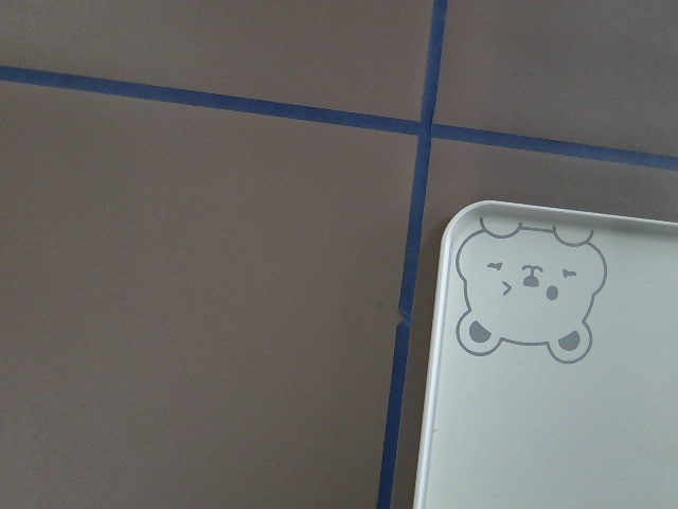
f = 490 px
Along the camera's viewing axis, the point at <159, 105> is 33.9cm out.
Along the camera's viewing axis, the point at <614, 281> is 36.3cm out.
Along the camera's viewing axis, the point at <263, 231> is 34.5cm out.
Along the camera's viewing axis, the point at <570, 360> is 36.1cm out.
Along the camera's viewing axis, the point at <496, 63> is 35.6cm out.
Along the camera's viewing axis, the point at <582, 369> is 36.1cm out.
